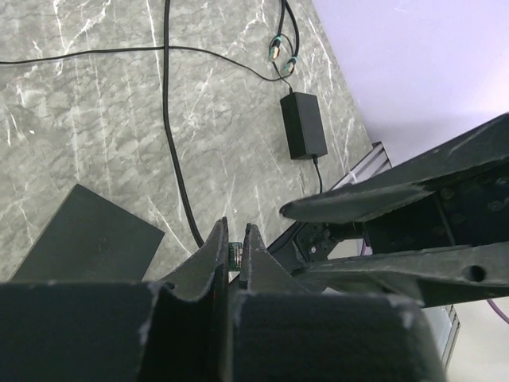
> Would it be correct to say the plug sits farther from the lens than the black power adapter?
no
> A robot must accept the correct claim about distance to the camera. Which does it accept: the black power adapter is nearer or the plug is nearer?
the plug is nearer
